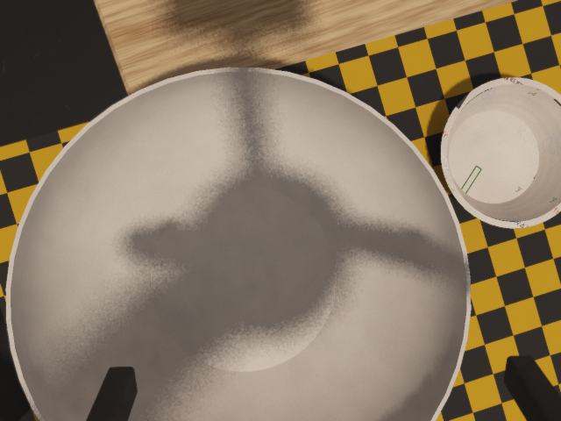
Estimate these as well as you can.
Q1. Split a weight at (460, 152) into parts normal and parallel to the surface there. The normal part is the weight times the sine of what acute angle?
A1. 90°.

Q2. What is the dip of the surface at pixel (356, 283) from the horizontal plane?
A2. 33°.

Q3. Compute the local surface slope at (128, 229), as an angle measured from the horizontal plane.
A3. 38°.

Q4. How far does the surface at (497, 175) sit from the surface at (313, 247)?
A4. 4.0 inches.

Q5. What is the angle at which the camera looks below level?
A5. 86°.

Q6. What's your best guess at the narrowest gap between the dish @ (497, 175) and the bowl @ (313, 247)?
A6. 1.0 inches.

